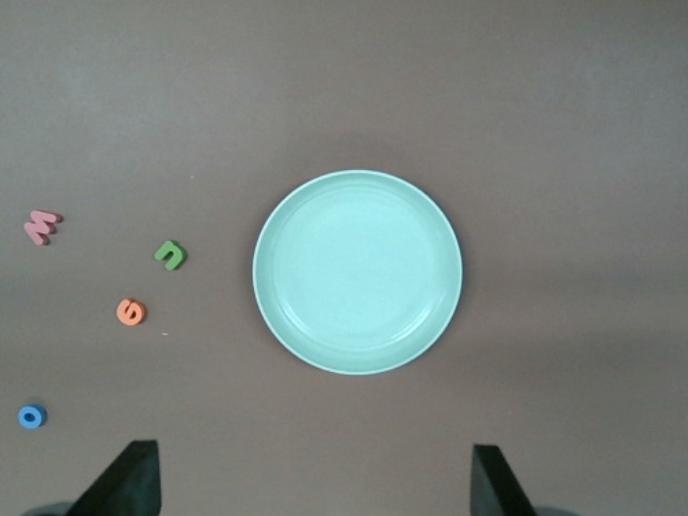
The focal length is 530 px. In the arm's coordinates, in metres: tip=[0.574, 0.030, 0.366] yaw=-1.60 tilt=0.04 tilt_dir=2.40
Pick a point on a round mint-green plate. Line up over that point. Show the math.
Round mint-green plate: pixel (356, 254)
Where the gripper would land: (350, 269)
Offset right in the picture ~ 0.007 m
Offset up in the picture ~ 0.014 m
Picture right, in the arm's axes = (cos(yaw), sin(yaw)) = (cos(-1.60), sin(-1.60)) = (-0.029, -1.000)
Picture up, in the arm's axes = (-sin(yaw), cos(yaw)) = (1.000, -0.029)
Move = offset right * picture right + offset up * picture up = 0.007 * (-0.029, -1.000) + 0.014 * (1.000, -0.029) = (0.014, -0.007) m
New position = tip + move = (0.574, 0.030) + (0.014, -0.007) = (0.588, 0.023) m
Distance to move = sqrt(0.014**2 + (-0.007)**2) = 0.016 m
Lined up already (within 0.02 m)? 0.016 < 0.02, so yes
